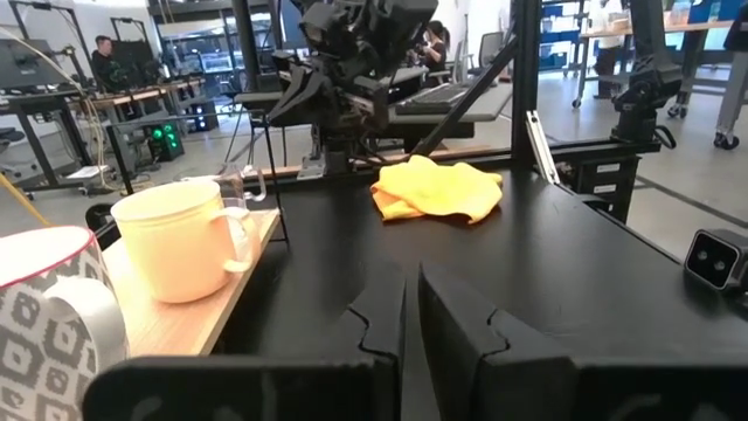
My fingers vs the handle at (82, 298): how far apart, left to right?
15.6 cm to the left

Measure how far the mug at (172, 216) is from the gripper's fingertips.
24.7 cm

What's the vertical misalignment between the gripper heading and the handle at (82, 298), seen in the wrist cam?
4.7 cm down

Estimate how much forward motion is left before the fingertips draw level with the handle at (82, 298).
6.2 cm

